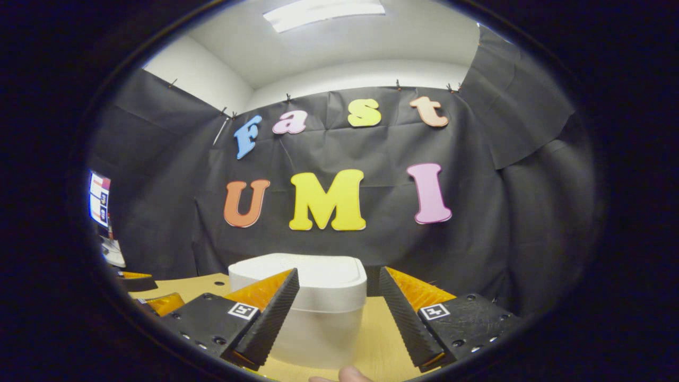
Point <269, 206> or point <433, 227>, farther from camera?
Point <269, 206>.

How far into the scene is point <475, 144>, counting from the camera? Roughly is fine.
63 centimeters.

Please tell me the depth of point <278, 232> as seen from the camera. Roughly is fine.
76 centimeters.

Point <386, 120> — depth? Roughly is fine.
82 centimeters.

From this vantage point, how far off is point <438, 181>? Roughly is fine.
66 centimeters.

At what distance from the camera does point <306, 203> appear? Roughly is fine.
78 centimeters.

